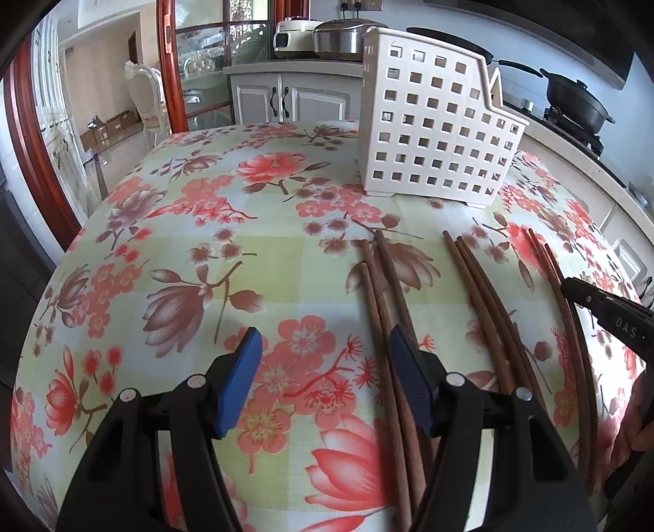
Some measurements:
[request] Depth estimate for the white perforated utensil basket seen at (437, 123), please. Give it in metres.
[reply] 0.162 m
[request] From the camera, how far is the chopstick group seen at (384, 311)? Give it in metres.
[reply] 0.144 m
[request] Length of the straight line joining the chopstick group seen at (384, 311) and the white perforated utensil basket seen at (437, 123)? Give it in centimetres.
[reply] 15.1 cm
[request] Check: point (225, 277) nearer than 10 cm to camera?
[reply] no
